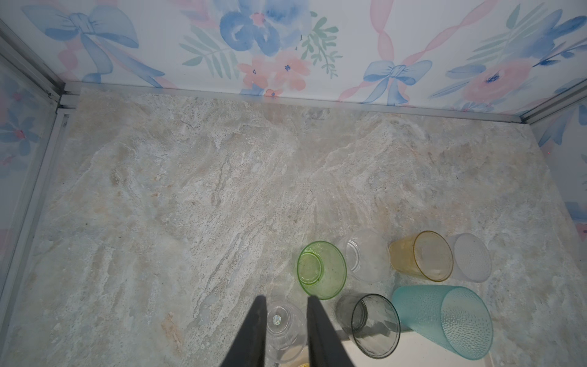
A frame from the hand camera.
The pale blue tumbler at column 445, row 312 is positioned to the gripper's right.
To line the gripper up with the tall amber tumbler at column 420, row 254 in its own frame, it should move 21 cm right and 15 cm down.
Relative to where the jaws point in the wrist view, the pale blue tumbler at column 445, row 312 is 17 cm down.
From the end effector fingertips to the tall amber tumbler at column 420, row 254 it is 32 cm.
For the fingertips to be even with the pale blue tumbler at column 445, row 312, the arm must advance 11 cm.
